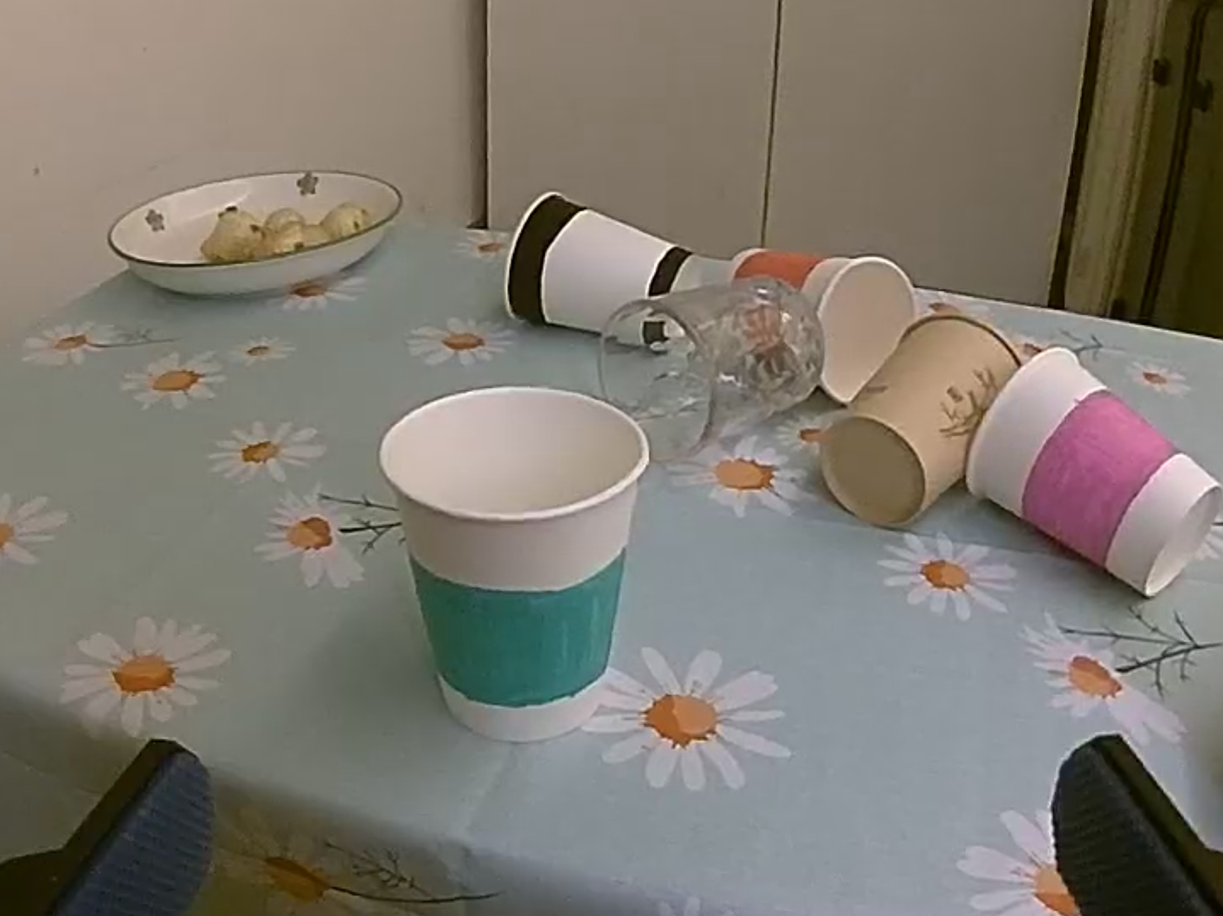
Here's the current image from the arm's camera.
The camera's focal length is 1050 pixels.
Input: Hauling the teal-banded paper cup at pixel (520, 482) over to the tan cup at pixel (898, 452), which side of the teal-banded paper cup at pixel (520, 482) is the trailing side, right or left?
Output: Left
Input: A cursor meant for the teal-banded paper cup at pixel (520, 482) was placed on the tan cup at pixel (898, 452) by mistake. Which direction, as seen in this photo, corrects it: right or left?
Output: Left
